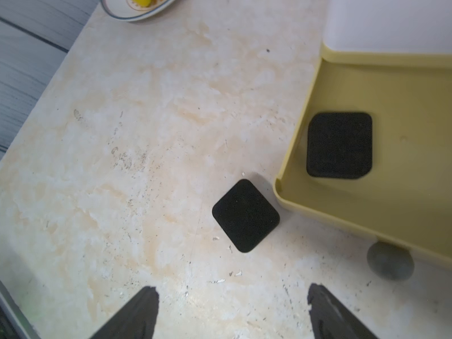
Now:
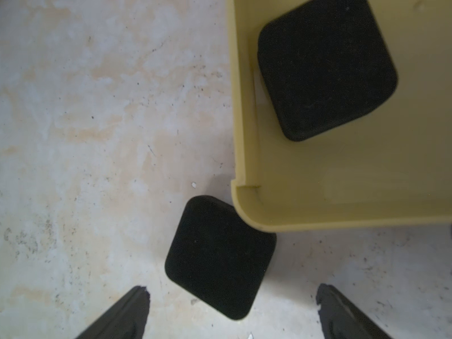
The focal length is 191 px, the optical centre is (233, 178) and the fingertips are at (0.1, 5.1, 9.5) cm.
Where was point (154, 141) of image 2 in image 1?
[230, 139]
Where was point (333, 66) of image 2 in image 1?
[343, 147]
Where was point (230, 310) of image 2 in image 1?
[240, 245]
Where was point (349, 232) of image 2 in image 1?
[320, 239]
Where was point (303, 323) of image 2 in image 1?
[274, 278]
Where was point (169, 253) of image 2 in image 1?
[218, 201]
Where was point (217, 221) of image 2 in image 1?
[252, 196]
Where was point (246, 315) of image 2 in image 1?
[247, 252]
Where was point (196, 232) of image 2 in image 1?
[238, 197]
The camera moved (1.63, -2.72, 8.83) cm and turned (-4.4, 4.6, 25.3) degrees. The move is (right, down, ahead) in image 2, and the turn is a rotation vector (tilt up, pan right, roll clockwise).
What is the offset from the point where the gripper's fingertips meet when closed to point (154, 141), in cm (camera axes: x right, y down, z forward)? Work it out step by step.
Same point in image 1: (230, 139)
Lens distortion: small
Without the rotation = (230, 139) rotated by (4.4, -4.6, -25.3) degrees = (195, 132)
Disparity in x = 195 - 154 = 41 px
Pixels from centre = 195 - 233 = -38 px
Depth = (focal length * move right - pixels from centre * move ahead) / disparity = (191 * 1.63 - (-38) * 8.83) / 41 = (311.33 - (-335.54)) / 41 = 646.87 / 41 = 15.8 cm
Right of the camera: about -6.6 cm
Down from the camera: about -2.9 cm
From the fingertips = (right, down, depth) - fingertips = (-6.6, -2.9, 15.8) - (0.1, 5.1, 9.5) = (-6.7, -8.0, 6.3) cm
Would closing now pinch that exact spot? no
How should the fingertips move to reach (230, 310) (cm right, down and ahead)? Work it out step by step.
Same point in image 1: (240, 245)
Lens distortion: small
Without the rotation = (240, 245) rotated by (4.4, -4.6, -25.3) degrees = (249, 223)
Disparity in y = 223 - 310 = -87 px
Pixels from centre = 223 - 178 = 45 px
Depth = (focal length * move down - pixels from centre * move ahead) / disparity = (191 * (-2.72) - 45 * 8.83) / (-87) = (-519.52 - 397.35) / (-87) = -916.87 / (-87) = 10.5 cm
Right of the camera: about -0.2 cm
Down from the camera: about 6.8 cm
From the fingertips = (right, down, depth) - fingertips = (-0.2, 6.8, 10.5) - (0.1, 5.1, 9.5) = (-0.3, 1.7, 1.0) cm
Would closing now pinch that exact spot? no
